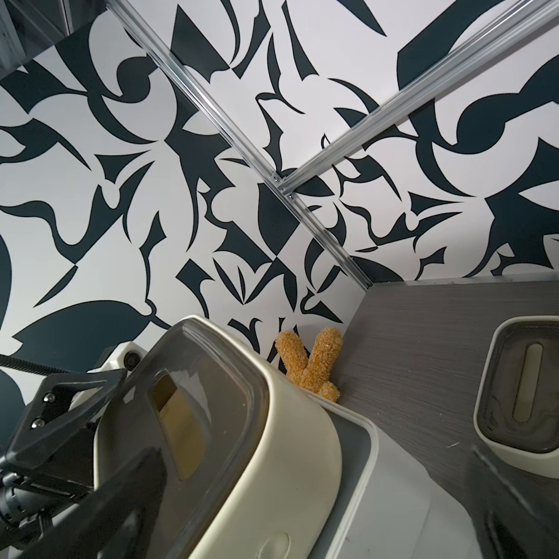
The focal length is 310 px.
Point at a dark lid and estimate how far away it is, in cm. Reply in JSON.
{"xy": [526, 402], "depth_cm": 42.5}
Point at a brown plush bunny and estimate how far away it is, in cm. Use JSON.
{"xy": [308, 371], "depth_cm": 80.4}
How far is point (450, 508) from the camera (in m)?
0.210
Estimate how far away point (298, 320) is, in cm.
93.1
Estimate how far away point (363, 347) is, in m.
0.856
